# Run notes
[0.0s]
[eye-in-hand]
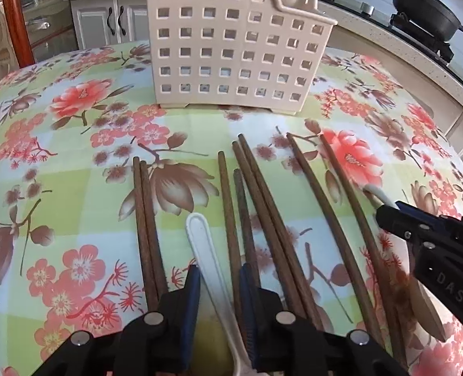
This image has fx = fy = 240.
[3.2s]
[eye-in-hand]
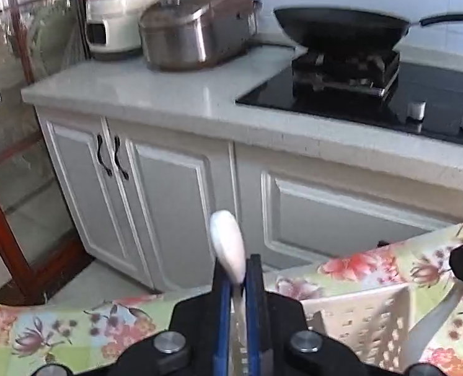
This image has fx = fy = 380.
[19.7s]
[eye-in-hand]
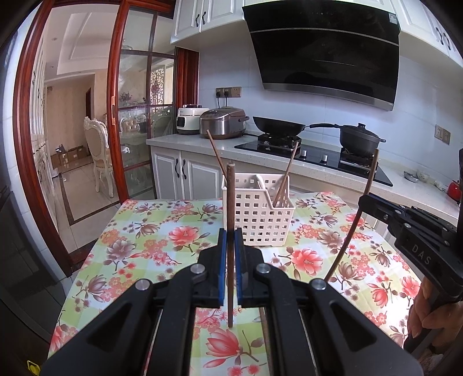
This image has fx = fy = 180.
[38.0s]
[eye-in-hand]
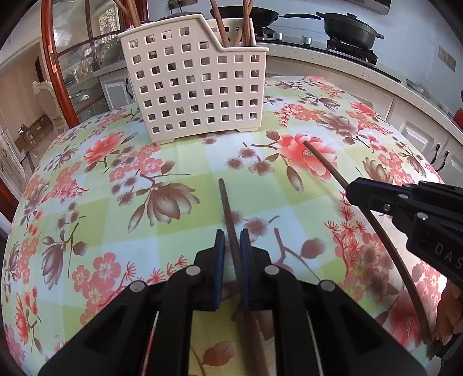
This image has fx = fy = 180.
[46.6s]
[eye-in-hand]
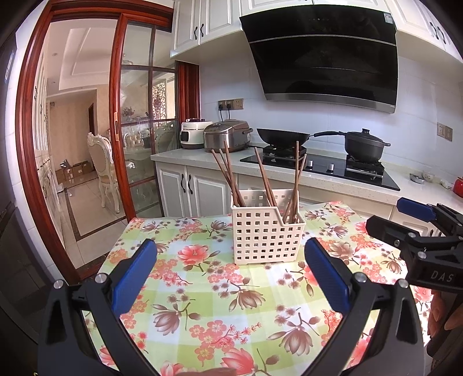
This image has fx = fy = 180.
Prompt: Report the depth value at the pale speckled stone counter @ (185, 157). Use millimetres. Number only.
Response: 1086

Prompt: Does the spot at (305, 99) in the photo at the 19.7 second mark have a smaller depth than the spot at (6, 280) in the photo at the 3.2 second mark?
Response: yes

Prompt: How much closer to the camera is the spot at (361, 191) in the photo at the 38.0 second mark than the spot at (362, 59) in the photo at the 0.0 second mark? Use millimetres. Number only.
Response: 318

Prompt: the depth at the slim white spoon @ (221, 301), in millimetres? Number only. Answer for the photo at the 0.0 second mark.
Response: 124

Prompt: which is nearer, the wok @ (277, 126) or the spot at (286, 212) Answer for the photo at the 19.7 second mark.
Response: spot at (286, 212)

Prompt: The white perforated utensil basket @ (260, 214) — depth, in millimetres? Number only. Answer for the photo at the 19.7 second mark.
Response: 348

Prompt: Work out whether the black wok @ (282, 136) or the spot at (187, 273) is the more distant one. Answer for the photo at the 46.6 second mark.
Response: black wok @ (282, 136)

